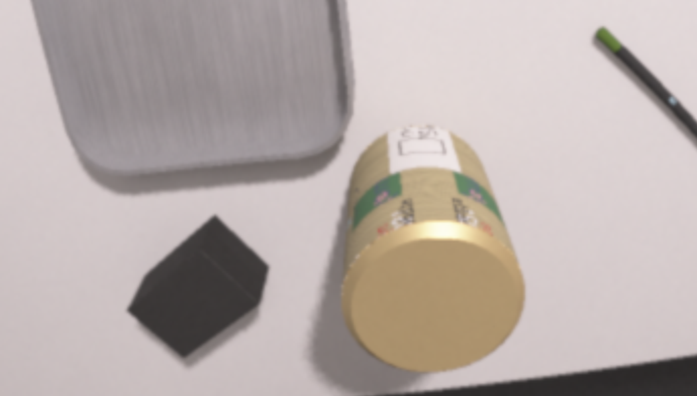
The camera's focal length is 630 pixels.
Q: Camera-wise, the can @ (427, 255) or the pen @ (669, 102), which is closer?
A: the can
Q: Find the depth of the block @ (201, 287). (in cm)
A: about 32.8 cm
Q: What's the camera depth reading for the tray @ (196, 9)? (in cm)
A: about 29.7 cm
